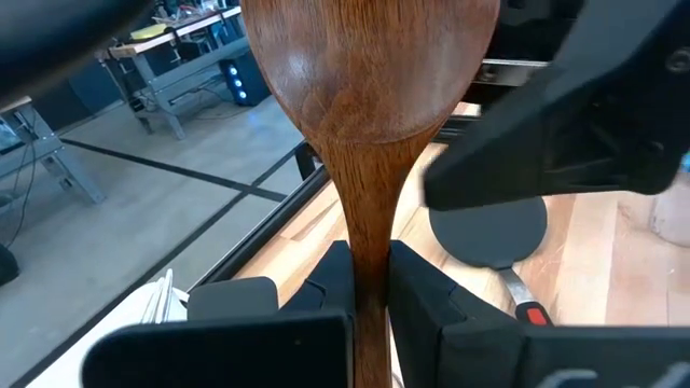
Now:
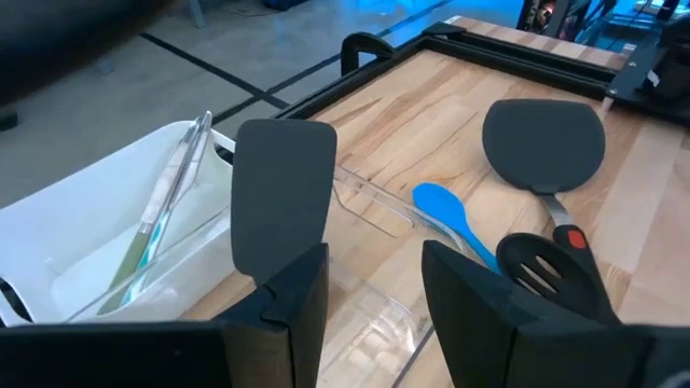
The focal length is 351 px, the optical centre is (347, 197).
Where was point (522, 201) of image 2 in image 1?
[484, 279]
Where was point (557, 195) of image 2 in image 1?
[515, 266]
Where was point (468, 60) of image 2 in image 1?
hidden
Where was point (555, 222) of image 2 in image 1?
[515, 300]
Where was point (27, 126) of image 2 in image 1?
[29, 272]
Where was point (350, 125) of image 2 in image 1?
[313, 234]
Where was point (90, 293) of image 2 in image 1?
out of view
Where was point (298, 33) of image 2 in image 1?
[271, 123]
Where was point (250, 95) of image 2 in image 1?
[237, 192]
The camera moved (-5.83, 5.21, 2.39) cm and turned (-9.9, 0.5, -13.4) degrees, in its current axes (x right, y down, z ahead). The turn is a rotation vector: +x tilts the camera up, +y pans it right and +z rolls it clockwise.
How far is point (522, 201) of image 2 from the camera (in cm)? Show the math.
Same point in image 1: (484, 279)
Lens distortion: small
Without the rotation = (484, 279) rotated by (9.9, -0.5, 13.4) degrees = (461, 245)
Disparity in x = 461 - 522 = -61 px
Pixels from centre = 461 - 347 = 114 px
Depth = (focal length * move right - pixels from centre * move ahead) / disparity = (351 * (-5.83) - 114 * 2.39) / (-61) = (-2046.33 - 272.46) / (-61) = -2318.79 / (-61) = 38.0 cm
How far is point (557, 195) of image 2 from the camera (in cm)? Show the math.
Same point in image 1: (515, 266)
Lens distortion: small
Without the rotation = (515, 266) rotated by (9.9, -0.5, 13.4) degrees = (494, 240)
Disparity in x = 494 - 557 = -63 px
Pixels from centre = 494 - 347 = 147 px
Depth = (focal length * move right - pixels from centre * move ahead) / disparity = (351 * (-5.83) - 147 * 2.39) / (-63) = (-2046.33 - 351.33) / (-63) = -2397.66 / (-63) = 38.1 cm
